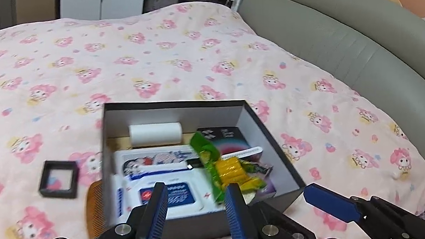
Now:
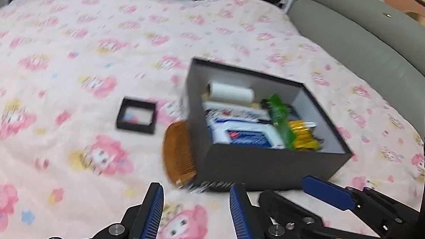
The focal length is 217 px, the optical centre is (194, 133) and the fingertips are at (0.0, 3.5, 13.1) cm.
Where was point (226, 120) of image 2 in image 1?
[143, 175]
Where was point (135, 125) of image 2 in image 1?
[56, 191]
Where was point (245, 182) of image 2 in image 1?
out of view
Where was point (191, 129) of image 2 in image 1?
[104, 192]
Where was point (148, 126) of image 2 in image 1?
[68, 191]
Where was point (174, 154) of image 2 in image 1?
[94, 220]
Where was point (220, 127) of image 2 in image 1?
[135, 186]
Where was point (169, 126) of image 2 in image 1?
[90, 186]
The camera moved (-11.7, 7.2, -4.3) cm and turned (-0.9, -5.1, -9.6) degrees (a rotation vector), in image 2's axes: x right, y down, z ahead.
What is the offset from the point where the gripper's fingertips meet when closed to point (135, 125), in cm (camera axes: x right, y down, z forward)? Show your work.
In image 1: (56, 191)
Lens distortion: too large to triangulate
Estimated depth ≈ 36.7 cm
Right of the camera ≈ -10.2 cm
Down from the camera ≈ -1.5 cm
Offset = (right, down, depth) − fingertips = (-10.2, -1.5, 36.7) − (0.0, 3.5, 13.1) = (-10.2, -5.0, 23.6) cm
Between the fingers? no
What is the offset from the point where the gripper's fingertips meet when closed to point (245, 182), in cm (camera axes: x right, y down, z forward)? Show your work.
In image 1: out of view, so can't triangulate
Estimated depth ≈ 33.5 cm
Right of the camera ≈ 8.2 cm
Down from the camera ≈ 7.8 cm
Offset = (right, down, depth) − fingertips = (8.2, 7.8, 33.5) − (0.0, 3.5, 13.1) = (8.2, 4.3, 20.4) cm
Between the fingers? no
